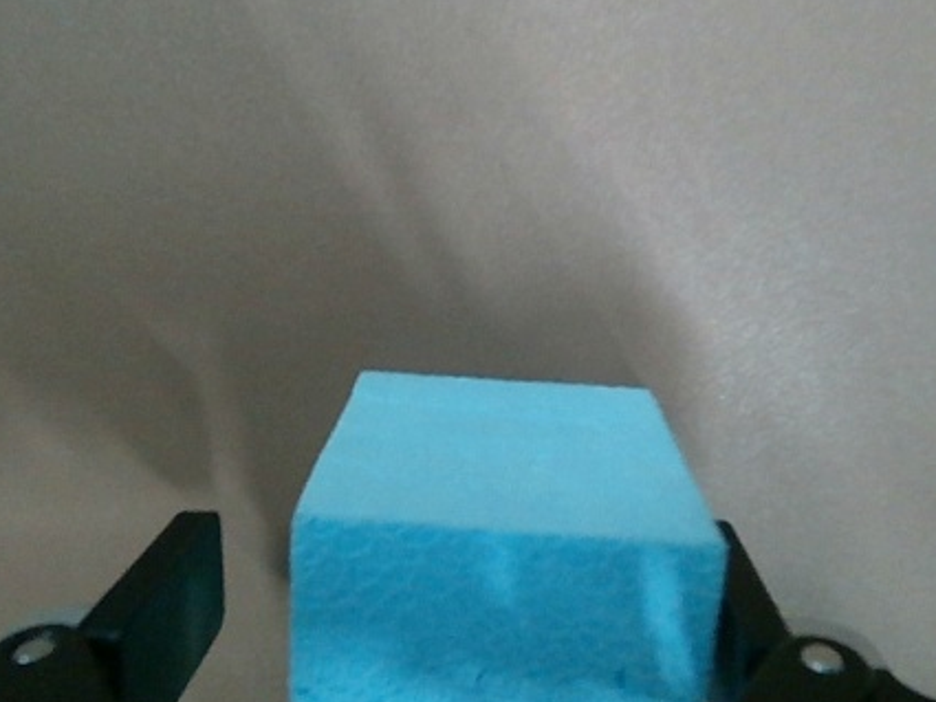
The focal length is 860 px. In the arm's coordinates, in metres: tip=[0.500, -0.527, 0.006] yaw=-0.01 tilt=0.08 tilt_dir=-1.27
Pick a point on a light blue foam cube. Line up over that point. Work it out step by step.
Light blue foam cube: at (492, 593)
Going straight down, the gripper lands at: (455, 569)
Error right in the image ≈ 0.008 m
Error up in the image ≈ 0.026 m, ignoring height (the point only appears below the landing spot because of the viewpoint)
Image right, in the arm's axes = (cos(yaw), sin(yaw)) = (cos(-0.01), sin(-0.01)) = (1.000, -0.010)
Image up, in the arm's axes = (-sin(yaw), cos(yaw)) = (0.010, 1.000)
Move = error right * image right + error up * image up = 0.008 * (1.000, -0.010) + 0.026 * (0.010, 1.000) = (0.008, 0.026) m
New position = tip + move = (0.500, -0.527) + (0.008, 0.026) = (0.508, -0.501) m
Length of the move = sqrt(0.008^2 + 0.026^2) = 0.027 m
Lined up before the move (within 0.02 m)? 0.027 >= 0.02, so no
